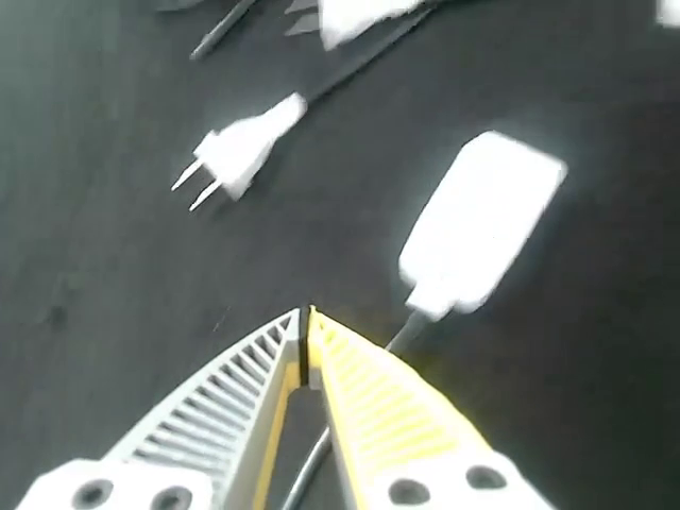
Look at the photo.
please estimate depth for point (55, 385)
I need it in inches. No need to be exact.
Maybe 7 in.

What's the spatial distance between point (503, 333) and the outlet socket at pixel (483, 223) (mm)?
I'd say 36 mm.

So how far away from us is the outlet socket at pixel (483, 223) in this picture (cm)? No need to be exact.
It's 15 cm away.

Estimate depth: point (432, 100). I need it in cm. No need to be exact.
I'd estimate 19 cm.

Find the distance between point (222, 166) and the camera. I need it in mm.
Approximately 186 mm.

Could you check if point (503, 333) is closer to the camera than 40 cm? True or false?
true

